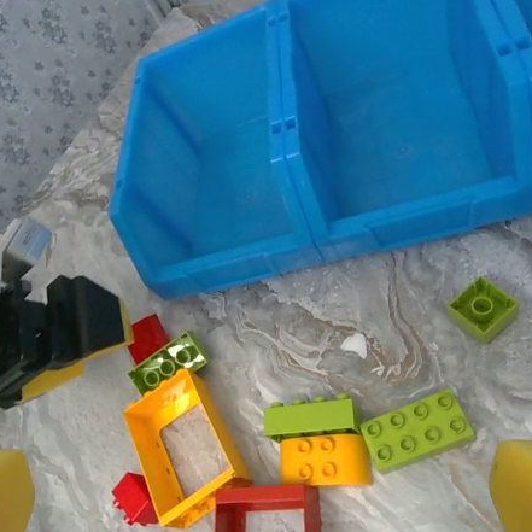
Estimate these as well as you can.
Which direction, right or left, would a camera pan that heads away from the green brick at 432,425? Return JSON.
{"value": "left"}
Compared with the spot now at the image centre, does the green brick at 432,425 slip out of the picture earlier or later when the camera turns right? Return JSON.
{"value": "later"}
